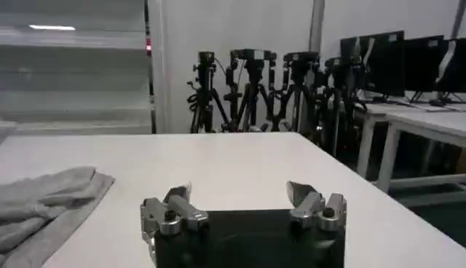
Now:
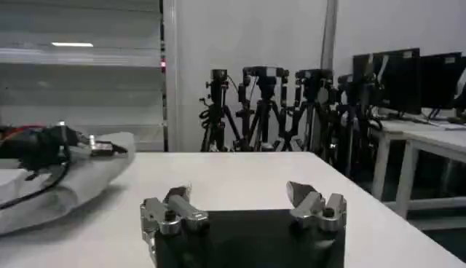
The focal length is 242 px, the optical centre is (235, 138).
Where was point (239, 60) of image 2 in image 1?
[226, 42]
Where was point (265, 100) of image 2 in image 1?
[253, 84]
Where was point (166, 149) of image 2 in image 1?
[154, 133]
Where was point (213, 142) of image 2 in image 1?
[202, 126]
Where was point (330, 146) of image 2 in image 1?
[317, 128]
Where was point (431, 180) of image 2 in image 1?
[412, 160]
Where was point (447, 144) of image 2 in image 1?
[426, 125]
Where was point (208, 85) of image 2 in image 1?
[195, 68]
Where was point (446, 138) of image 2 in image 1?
[426, 119]
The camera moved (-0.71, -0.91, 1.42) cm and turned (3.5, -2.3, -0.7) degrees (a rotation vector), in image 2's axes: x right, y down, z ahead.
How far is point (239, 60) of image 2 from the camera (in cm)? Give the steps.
Same point in image 1: (226, 42)
Lens distortion: small
Corrected for the turn = (226, 42) rotated by (-3.5, 2.3, 0.7) degrees = (237, 59)
Disparity in x = 237 - 239 = -2 px, too small to triangulate
Estimated depth ≈ 164.9 cm
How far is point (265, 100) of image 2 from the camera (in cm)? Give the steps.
Same point in image 1: (253, 84)
Lens distortion: small
Corrected for the turn = (253, 84) rotated by (-3.5, 2.3, 0.7) degrees = (263, 99)
Disparity in x = 263 - 265 = -2 px, too small to triangulate
Estimated depth ≈ 128.1 cm
